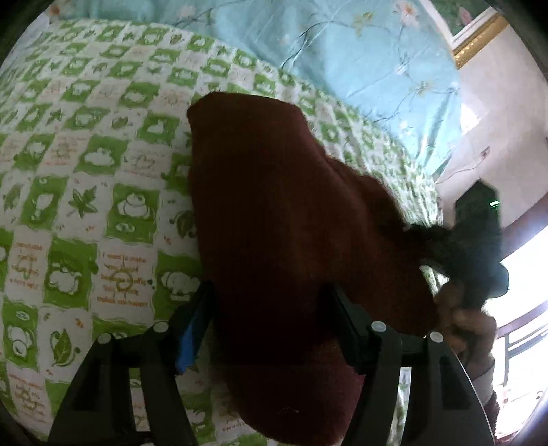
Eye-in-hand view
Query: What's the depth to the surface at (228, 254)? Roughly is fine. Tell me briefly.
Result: 112 millimeters or so.
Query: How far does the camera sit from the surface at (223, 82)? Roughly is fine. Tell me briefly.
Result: Somewhere near 228 millimeters.
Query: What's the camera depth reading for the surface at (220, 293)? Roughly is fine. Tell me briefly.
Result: I'd say 110 millimeters.
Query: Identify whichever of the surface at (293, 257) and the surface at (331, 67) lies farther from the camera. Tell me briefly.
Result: That's the surface at (331, 67).
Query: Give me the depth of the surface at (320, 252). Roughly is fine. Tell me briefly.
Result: Its depth is about 118 millimeters.
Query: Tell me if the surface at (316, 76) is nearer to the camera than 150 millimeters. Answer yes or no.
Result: No.
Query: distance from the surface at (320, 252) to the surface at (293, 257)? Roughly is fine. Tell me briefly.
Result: Approximately 19 millimeters.
